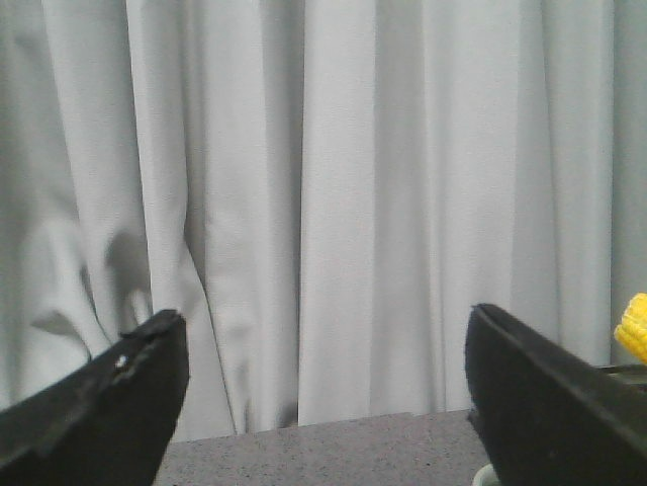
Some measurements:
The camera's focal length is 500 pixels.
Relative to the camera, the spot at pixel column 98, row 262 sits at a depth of 54.7 centimeters.
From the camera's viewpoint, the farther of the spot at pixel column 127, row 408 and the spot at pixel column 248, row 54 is the spot at pixel column 248, row 54.
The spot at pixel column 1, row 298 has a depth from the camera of 54.1 centimeters.
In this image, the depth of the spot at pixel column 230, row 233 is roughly 57.7 centimeters.
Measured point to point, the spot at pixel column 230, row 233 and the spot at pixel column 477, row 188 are 29.2 centimeters apart.
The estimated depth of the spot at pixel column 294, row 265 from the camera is 58.0 centimeters.
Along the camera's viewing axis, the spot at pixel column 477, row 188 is 58.5 centimeters out.
